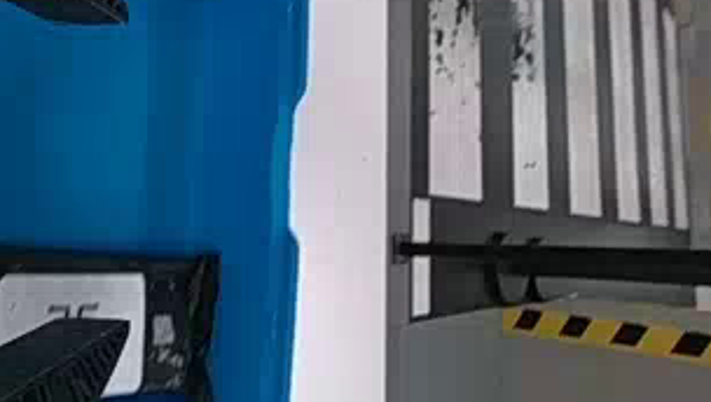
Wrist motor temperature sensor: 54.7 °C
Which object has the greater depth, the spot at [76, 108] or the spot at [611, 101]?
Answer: The spot at [611, 101]
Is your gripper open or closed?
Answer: Open
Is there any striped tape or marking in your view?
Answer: Yes, there is a striped marking on the right side.
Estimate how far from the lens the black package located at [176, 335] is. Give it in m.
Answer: 0.28 m
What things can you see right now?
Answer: Blue bin, black package with white label, gripper fingers, black bar, white floor stripes, yellow-and-black striped marking
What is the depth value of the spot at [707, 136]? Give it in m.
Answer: 5.83 m
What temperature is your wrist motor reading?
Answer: 54.7 °C
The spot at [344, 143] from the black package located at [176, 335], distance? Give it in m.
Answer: 0.22 m
